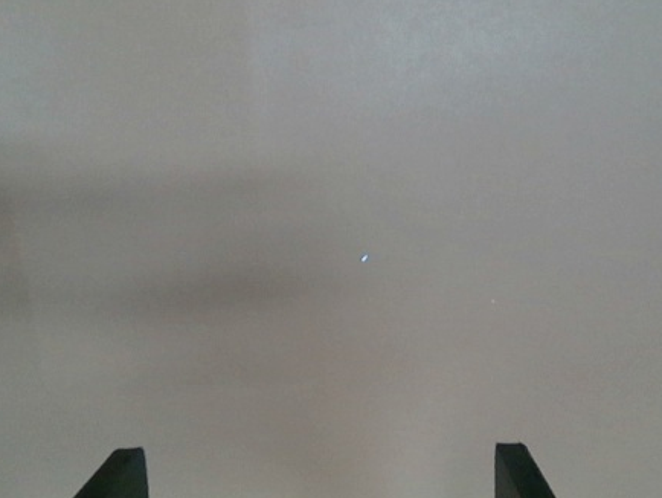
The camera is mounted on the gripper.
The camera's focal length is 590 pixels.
What's the distance to pixel column 284, row 416 from the camera position?
[1] 115.7 inches [2] 55.0 inches [3] 26.1 inches
3
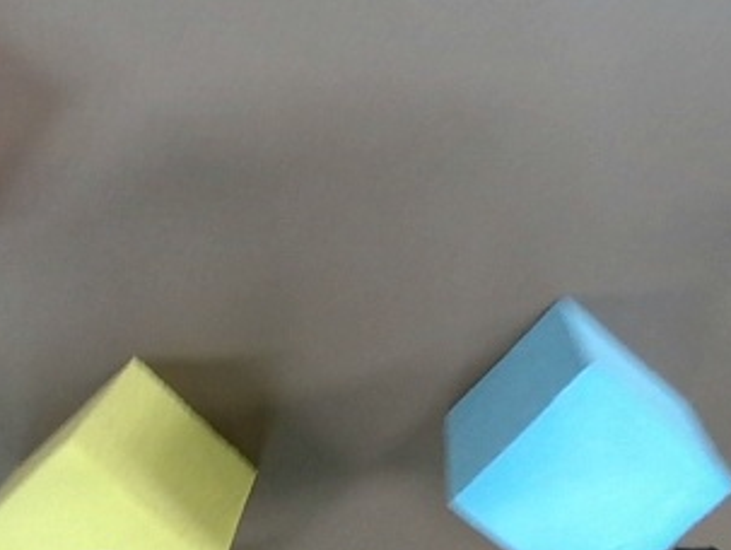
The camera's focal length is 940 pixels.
What's the distance to pixel column 604, row 10 from the camera position?
[1] 23.1 inches [2] 95.5 inches [3] 11.4 inches [4] 47.0 inches
3
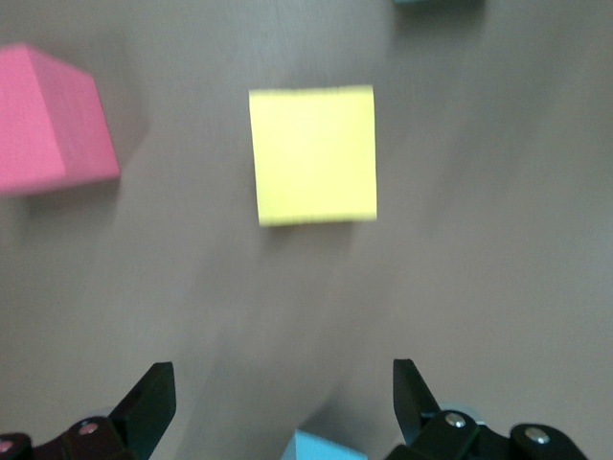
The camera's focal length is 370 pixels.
What's the distance to pixel column 70, row 207 from the camera position?
[1] 4.6 inches [2] 9.2 inches
2
